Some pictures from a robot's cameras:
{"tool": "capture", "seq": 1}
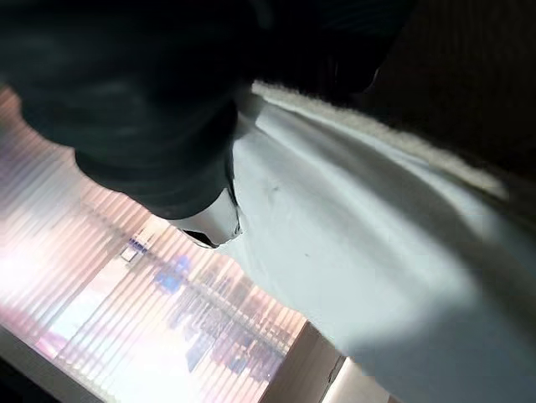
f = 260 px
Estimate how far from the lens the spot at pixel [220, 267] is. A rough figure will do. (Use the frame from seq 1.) About 50 inches from the camera.
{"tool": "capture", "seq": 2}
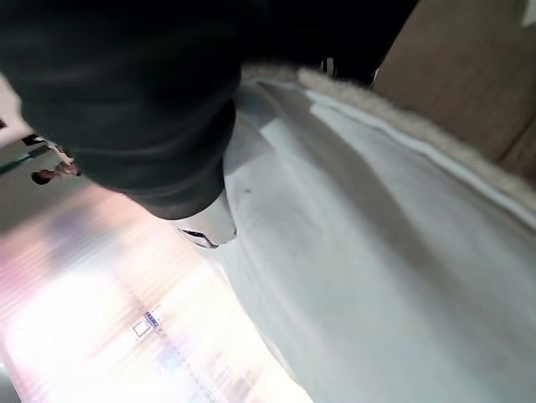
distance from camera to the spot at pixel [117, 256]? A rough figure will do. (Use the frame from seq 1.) Depth: 47 inches.
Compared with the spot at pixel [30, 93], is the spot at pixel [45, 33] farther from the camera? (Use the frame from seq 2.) Nope
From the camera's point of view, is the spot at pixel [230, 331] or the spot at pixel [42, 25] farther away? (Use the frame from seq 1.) It's the spot at pixel [230, 331].
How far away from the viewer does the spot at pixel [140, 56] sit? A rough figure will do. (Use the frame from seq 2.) Somewhere near 4 inches.
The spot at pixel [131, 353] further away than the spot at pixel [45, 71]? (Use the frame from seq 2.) Yep
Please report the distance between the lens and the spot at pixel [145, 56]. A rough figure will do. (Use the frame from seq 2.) I'd say 4 inches.
